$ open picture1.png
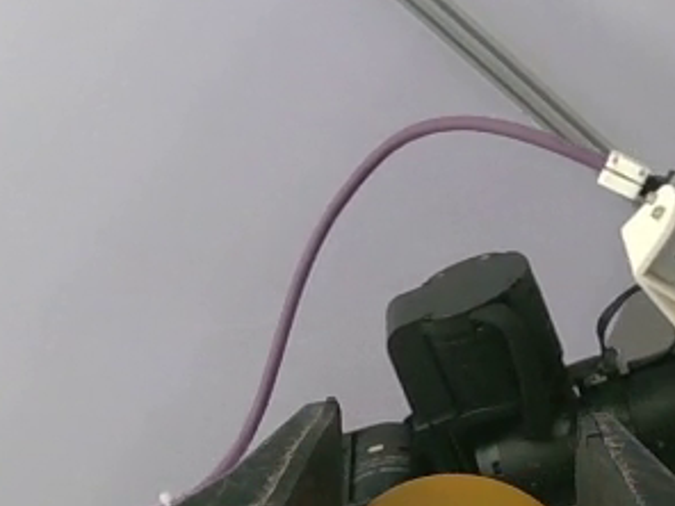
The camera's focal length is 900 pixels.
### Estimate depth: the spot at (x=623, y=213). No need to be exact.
107cm

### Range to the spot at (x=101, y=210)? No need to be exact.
86cm

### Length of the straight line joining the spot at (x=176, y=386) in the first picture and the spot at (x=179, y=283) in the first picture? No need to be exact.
10cm

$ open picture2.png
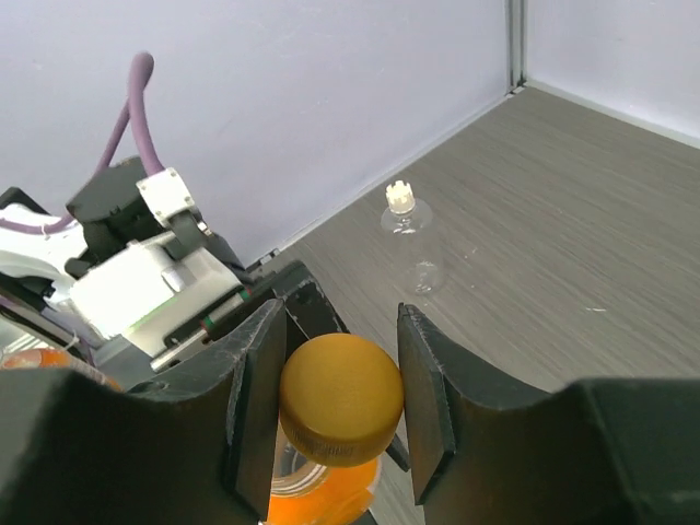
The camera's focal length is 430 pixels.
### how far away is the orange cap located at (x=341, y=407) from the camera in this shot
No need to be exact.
12cm

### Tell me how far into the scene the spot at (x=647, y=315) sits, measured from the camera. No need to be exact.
52cm

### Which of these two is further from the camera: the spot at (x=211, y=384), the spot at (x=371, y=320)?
The spot at (x=371, y=320)

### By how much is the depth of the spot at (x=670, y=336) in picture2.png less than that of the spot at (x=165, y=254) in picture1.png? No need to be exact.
38cm

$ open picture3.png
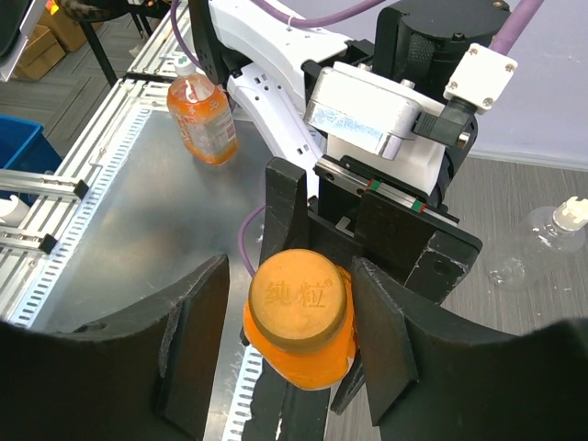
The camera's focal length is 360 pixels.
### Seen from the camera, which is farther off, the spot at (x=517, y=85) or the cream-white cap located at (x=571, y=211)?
The spot at (x=517, y=85)

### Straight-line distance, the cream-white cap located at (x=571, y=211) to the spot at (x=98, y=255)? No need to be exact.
68cm

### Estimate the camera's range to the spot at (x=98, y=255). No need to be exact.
61cm

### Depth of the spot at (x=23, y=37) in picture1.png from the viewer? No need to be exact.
87cm

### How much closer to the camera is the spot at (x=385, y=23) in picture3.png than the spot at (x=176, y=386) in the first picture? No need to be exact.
65cm

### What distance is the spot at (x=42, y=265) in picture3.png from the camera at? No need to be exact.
60cm

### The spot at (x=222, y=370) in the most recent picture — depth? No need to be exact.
50cm

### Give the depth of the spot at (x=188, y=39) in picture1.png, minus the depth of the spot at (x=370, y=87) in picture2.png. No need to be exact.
15cm

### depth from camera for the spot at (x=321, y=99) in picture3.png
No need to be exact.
14cm

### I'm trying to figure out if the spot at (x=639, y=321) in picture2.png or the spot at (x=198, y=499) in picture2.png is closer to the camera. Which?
The spot at (x=198, y=499) in picture2.png

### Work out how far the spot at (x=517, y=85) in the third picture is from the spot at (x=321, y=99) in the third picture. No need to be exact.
64cm

